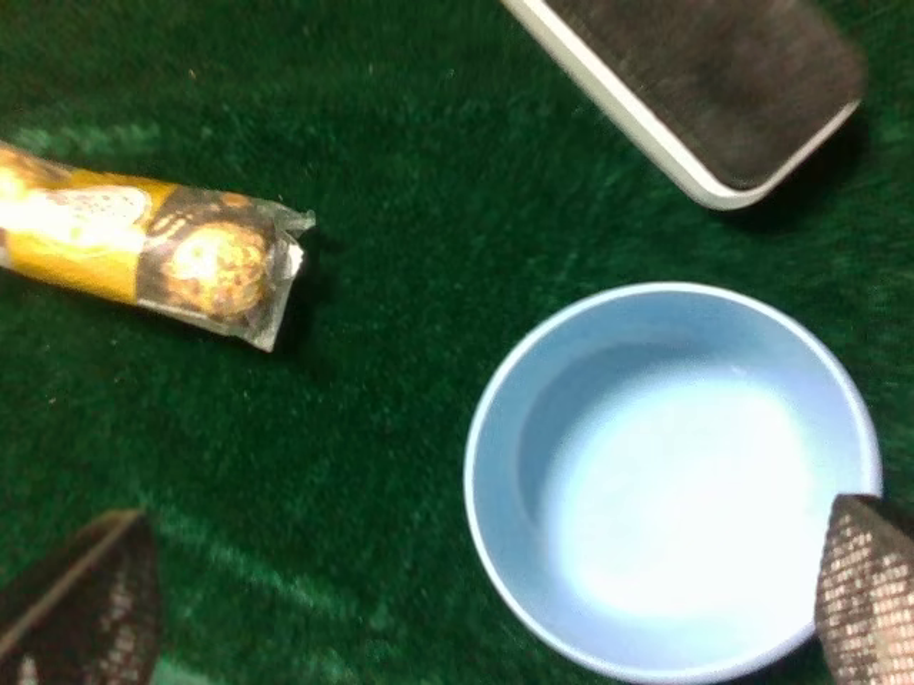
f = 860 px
Estimate how much forward motion is left before the fingertips draw even with the bowl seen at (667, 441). Measure in centimeters. Just the number.
15.9
If I wanted my jaws lined up with the bowl, how far would I slide sideways (centimeters)?
right: 6.9
